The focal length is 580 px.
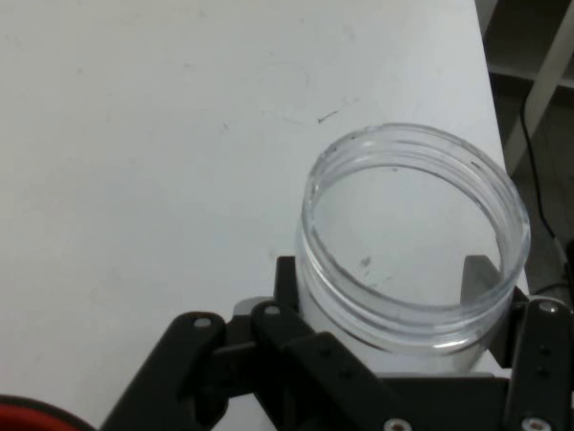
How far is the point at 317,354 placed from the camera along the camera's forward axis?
0.384 feet

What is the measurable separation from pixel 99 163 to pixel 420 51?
30.6cm

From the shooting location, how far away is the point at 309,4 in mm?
571

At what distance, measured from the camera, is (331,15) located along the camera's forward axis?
0.561m

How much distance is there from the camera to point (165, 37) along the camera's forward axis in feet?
1.685

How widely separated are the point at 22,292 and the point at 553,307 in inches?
11.57

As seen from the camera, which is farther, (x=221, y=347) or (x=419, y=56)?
(x=419, y=56)

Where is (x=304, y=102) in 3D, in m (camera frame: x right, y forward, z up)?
(0.014, 0.473, 0.093)

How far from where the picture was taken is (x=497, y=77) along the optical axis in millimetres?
1428

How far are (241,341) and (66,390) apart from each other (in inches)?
7.79

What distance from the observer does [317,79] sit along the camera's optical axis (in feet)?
1.619

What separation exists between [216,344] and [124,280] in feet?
0.743

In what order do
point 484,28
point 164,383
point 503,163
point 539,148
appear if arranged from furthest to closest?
point 539,148, point 484,28, point 503,163, point 164,383

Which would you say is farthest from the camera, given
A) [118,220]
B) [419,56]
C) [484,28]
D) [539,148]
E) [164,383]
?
[539,148]

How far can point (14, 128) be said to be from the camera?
42.5 cm

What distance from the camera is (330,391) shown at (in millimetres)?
105

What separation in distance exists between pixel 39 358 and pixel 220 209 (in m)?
0.142

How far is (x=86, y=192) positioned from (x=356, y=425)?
333 mm

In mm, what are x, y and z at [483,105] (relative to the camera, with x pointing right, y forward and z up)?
(166, 491, 93)

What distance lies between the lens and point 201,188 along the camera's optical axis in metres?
0.403

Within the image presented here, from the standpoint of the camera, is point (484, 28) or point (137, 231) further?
point (484, 28)

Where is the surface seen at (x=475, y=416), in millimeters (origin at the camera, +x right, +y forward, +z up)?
(35, 108, -37)

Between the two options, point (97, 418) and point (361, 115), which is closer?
point (97, 418)
